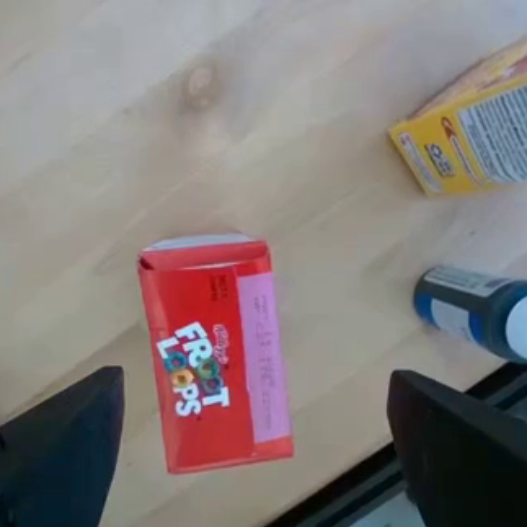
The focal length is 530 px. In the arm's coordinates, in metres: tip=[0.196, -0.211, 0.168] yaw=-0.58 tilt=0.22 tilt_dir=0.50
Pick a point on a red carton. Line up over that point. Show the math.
Red carton: pixel (206, 274)
Where the gripper would land: (220, 334)
Gap right in the picture: about -0.003 m
Gap up in the picture: about 0.018 m
Picture right, in the arm's axes = (cos(yaw), sin(yaw)) = (cos(-0.58), sin(-0.58)) = (0.836, -0.548)
Picture up, in the arm's axes = (-sin(yaw), cos(yaw)) = (0.548, 0.836)
Move = gap right * picture right + gap up * picture up = -0.003 * (0.836, -0.548) + 0.018 * (0.548, 0.836) = (0.007, 0.017) m
Goal = tip + move = (0.196, -0.211) + (0.007, 0.017) = (0.203, -0.194) m
Distance to move = sqrt(0.007^2 + 0.017^2) = 0.018 m
Lined up before the move (within 0.02 m)? 0.018 < 0.02, so yes
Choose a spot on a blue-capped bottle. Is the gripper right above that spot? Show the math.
Blue-capped bottle: pixel (511, 315)
Where the gripper would land: (220, 334)
Gap right in the picture: about 0.121 m
Gap up in the picture: about -0.003 m
Picture right, in the arm's axes = (cos(yaw), sin(yaw)) = (cos(-0.58), sin(-0.58)) = (0.836, -0.548)
Picture up, in the arm's axes = (-sin(yaw), cos(yaw)) = (0.548, 0.836)
Move = gap right * picture right + gap up * picture up = 0.121 * (0.836, -0.548) + (-0.003) * (0.548, 0.836) = (0.100, -0.069) m
Goal = tip + move = (0.196, -0.211) + (0.100, -0.069) = (0.296, -0.280) m
Distance to move = sqrt(0.100^2 + (-0.069)^2) = 0.121 m
Lined up (within 0.02 m)? 0.121 >= 0.02, so no
